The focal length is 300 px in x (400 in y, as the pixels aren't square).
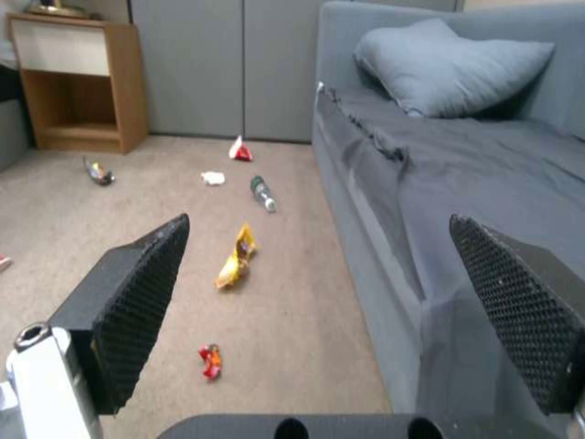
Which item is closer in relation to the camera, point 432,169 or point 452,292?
point 452,292

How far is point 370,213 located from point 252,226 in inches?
18.88

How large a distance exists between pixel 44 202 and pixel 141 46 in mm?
804

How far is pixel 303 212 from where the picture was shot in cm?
108.9

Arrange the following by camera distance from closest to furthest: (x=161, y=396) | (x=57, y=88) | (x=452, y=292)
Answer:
(x=452, y=292), (x=161, y=396), (x=57, y=88)

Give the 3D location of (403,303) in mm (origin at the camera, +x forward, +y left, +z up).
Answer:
(473, -176, -99)

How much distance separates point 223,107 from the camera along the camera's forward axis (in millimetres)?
1669

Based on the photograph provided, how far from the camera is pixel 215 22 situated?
1511 mm

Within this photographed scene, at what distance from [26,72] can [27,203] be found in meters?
0.541

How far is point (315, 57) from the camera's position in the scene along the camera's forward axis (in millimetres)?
1593

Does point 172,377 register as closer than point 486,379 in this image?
No

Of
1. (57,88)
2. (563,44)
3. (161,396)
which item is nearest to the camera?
(161,396)

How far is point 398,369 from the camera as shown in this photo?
1.723 ft

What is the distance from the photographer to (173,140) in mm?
1634

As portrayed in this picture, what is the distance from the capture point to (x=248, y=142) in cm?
166.8

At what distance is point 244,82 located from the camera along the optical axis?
1626 mm

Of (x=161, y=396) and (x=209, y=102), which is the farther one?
(x=209, y=102)

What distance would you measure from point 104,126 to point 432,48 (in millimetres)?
1526

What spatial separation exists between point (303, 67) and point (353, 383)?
1354 mm

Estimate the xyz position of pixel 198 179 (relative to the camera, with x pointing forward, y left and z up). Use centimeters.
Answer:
(127.0, 40.3, 13.2)

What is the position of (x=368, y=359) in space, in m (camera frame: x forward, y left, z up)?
(0.624, -0.161, -0.219)

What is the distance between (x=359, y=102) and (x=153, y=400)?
0.877 meters

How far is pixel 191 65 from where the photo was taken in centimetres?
157.6
